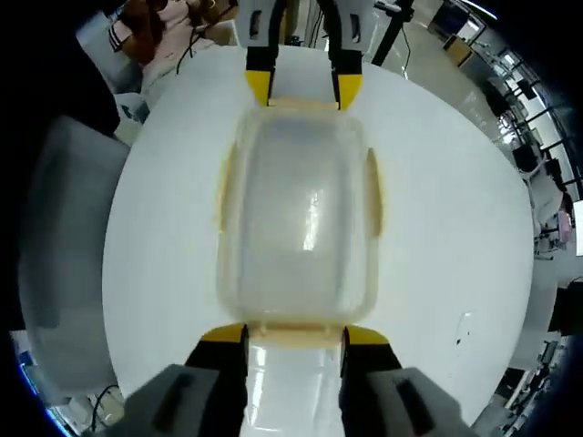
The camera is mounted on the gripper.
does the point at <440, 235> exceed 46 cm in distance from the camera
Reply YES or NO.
NO
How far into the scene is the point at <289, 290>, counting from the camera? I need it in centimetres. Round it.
approx. 19 cm
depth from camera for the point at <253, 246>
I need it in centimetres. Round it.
approx. 19 cm
